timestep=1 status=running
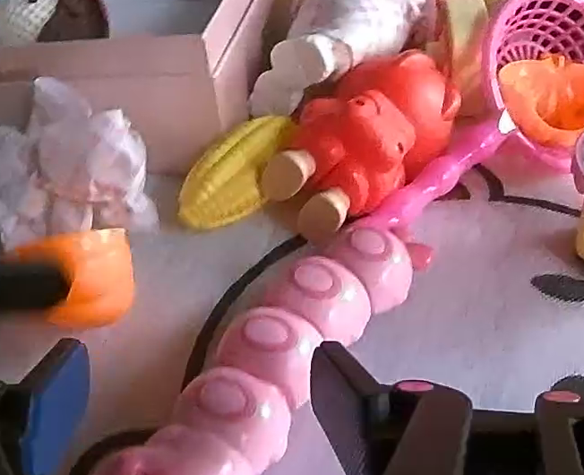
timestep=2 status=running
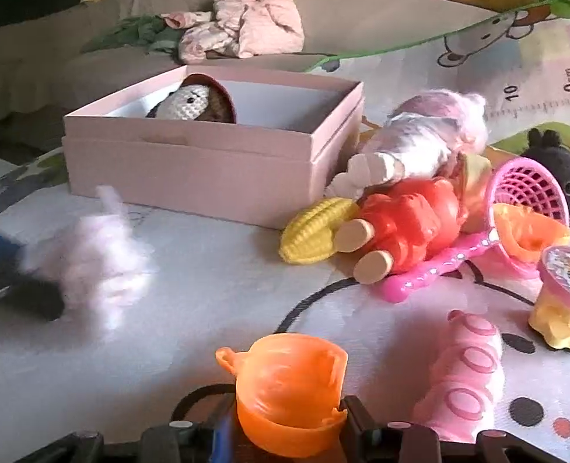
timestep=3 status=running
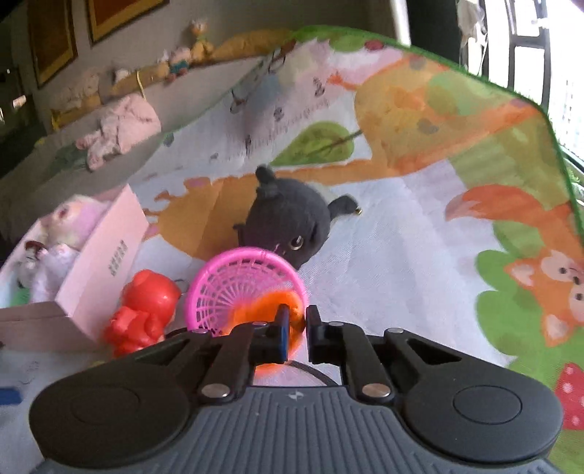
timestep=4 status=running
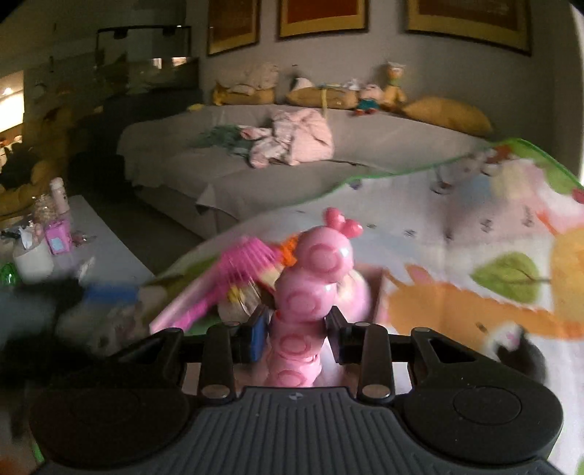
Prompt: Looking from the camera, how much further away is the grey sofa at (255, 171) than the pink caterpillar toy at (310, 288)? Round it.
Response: Around 106cm, I think.

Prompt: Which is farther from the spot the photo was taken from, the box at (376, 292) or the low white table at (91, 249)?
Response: The low white table is more distant.

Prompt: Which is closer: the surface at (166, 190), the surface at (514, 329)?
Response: The surface at (514, 329) is nearer.

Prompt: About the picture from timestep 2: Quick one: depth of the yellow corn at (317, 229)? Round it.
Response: I'd estimate 25cm.

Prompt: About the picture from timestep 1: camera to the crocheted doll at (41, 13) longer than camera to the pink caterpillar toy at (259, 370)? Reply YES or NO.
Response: YES

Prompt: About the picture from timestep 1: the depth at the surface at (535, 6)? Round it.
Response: I'd estimate 27cm.

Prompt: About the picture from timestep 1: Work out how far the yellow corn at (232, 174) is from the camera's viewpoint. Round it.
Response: About 26cm from the camera.

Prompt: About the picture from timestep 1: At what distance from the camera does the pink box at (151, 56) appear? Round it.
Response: Close to 27cm.

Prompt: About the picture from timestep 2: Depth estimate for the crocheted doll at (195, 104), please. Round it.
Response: That's 34cm.

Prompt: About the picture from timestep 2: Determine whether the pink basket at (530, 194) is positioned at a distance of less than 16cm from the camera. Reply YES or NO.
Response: NO

